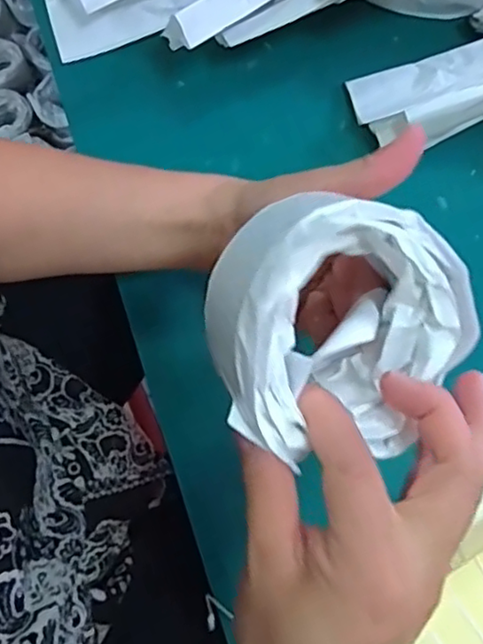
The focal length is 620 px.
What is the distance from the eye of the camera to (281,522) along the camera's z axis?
237mm

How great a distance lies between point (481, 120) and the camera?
41.3cm

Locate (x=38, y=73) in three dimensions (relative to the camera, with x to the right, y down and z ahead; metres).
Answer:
(-0.332, -0.407, 0.926)

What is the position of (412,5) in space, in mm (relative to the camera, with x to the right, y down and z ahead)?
(122, -231, 430)

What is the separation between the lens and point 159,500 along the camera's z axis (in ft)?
1.658

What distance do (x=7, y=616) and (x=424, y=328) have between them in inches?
7.92

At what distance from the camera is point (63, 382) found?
1.572 ft

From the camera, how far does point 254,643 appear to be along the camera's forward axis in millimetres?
236

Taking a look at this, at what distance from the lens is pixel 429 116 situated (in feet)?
1.294

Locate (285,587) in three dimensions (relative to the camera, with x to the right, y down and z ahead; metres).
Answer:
(0.013, 0.089, 0.231)

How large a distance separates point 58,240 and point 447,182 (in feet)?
0.871

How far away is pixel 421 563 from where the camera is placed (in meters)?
0.227

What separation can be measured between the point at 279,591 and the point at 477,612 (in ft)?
0.788

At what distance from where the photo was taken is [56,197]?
0.321 metres

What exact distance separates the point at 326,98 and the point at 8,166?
0.762 feet

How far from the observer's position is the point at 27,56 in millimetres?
921
